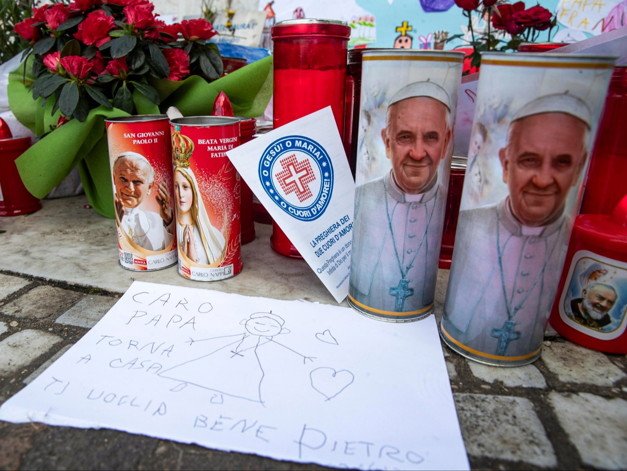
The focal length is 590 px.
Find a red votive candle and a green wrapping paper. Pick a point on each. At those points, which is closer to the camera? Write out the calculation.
Red votive candle: at (307, 81), depth ≈ 59.5 cm
Green wrapping paper: at (94, 133), depth ≈ 65.8 cm
Compare the depths: 59.5 < 65.8
Closer to the camera: red votive candle
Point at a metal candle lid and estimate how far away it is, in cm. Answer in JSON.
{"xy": [311, 28], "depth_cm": 57.0}
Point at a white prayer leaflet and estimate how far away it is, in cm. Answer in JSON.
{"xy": [305, 191], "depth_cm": 57.2}
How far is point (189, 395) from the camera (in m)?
0.437
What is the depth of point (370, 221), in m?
0.508
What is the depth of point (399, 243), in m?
0.503
